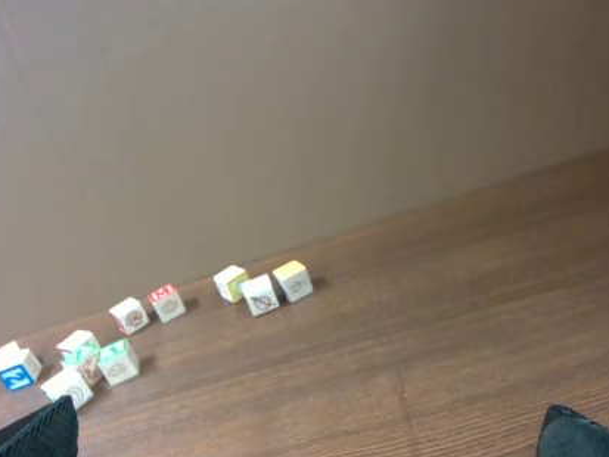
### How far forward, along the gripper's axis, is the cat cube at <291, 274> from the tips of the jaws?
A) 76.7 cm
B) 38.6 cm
B) 38.6 cm

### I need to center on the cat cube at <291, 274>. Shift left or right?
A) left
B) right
A) left

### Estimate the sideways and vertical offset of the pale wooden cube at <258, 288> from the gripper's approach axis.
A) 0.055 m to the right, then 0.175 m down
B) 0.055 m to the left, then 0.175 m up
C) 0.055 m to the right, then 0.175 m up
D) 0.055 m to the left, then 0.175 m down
D) 0.055 m to the left, then 0.175 m down

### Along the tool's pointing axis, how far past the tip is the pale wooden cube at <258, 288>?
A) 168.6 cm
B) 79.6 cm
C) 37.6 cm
C) 37.6 cm

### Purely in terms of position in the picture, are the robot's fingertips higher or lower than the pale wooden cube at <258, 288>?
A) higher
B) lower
B) lower

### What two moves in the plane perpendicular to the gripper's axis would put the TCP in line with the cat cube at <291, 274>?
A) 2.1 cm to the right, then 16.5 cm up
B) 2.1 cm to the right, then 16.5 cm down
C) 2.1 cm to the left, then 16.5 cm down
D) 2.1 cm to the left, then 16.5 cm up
C) 2.1 cm to the left, then 16.5 cm down

